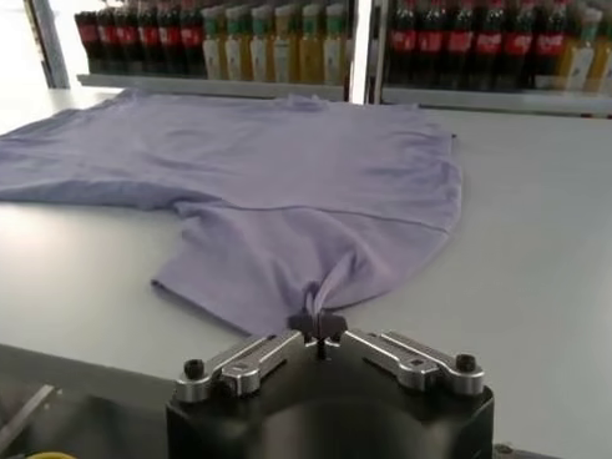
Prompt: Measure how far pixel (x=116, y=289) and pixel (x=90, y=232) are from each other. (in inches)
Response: 3.3 inches

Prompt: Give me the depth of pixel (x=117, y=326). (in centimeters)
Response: 22.7 centimeters

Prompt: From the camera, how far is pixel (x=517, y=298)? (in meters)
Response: 0.245 meters

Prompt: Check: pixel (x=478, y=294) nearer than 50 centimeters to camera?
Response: yes

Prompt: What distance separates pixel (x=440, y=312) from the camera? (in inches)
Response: 9.3 inches

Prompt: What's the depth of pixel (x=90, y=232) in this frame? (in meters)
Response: 0.312 meters

